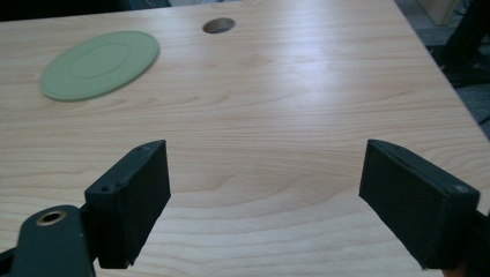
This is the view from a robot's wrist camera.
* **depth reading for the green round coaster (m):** 0.329
